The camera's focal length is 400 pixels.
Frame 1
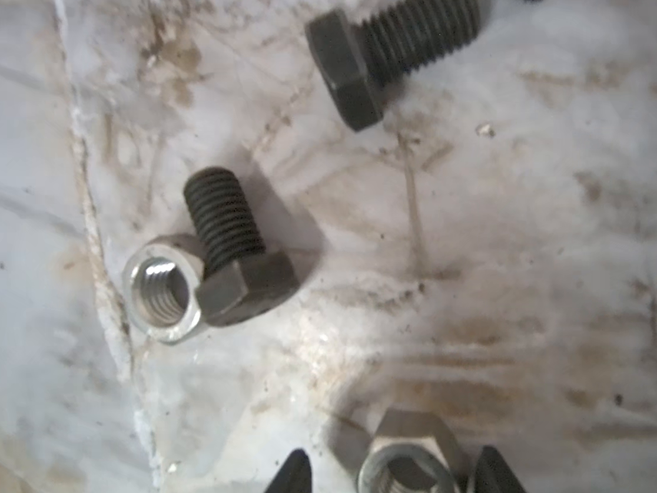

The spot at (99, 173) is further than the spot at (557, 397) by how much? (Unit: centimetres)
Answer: Approximately 4.3 cm.
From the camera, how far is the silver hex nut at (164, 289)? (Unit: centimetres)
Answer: Approximately 11.8 cm.
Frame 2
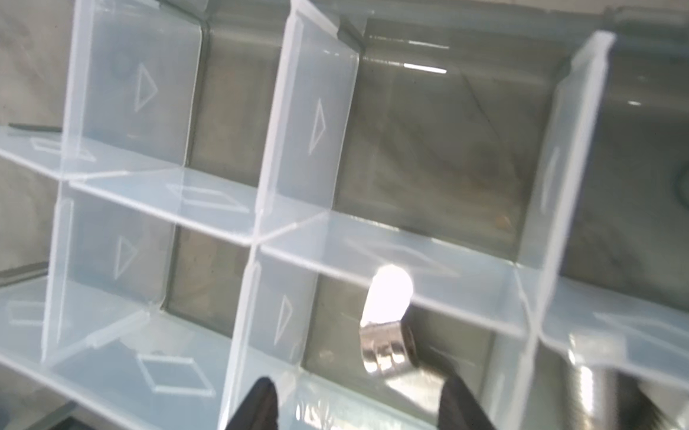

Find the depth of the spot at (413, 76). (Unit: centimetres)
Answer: Approximately 14.3 cm.
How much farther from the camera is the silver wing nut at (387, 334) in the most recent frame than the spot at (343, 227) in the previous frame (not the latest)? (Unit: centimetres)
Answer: 4.6 cm.
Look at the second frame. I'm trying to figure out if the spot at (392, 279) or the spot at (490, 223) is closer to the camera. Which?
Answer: The spot at (392, 279).
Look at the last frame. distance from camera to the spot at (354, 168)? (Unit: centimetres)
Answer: Approximately 15.5 cm.
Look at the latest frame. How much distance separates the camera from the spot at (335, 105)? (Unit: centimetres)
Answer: Approximately 13.6 cm.
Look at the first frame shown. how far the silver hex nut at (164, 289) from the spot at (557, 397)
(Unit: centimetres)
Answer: Approximately 10.5 cm.
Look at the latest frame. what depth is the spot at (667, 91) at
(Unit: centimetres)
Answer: Approximately 11.6 cm.
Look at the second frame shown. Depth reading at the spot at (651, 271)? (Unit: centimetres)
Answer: Approximately 12.6 cm.
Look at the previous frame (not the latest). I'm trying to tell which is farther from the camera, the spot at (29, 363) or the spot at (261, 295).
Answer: The spot at (29, 363).
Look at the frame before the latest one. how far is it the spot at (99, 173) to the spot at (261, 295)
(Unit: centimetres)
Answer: Approximately 7.0 cm.
